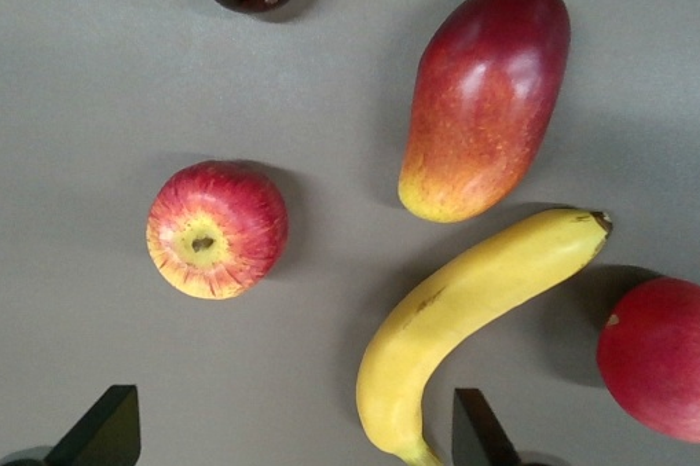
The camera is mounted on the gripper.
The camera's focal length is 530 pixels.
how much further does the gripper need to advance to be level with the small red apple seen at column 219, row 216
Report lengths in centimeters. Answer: 10.1 centimeters
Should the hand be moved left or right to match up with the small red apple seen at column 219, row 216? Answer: left
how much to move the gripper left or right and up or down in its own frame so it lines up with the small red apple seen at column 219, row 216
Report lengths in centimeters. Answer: left by 4.3 centimeters, then up by 5.3 centimeters
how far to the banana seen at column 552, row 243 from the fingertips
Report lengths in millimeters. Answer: 169 millimeters
